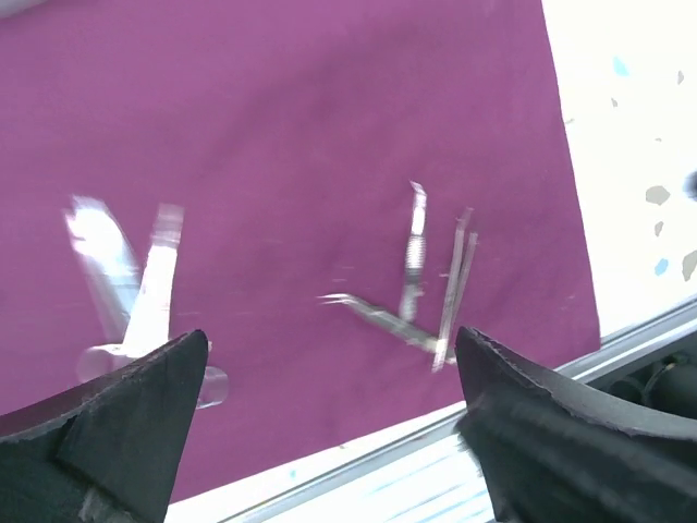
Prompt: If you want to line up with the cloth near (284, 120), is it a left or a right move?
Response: left

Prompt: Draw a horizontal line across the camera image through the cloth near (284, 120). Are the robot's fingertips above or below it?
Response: below

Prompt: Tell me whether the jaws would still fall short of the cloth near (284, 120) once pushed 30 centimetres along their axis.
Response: no

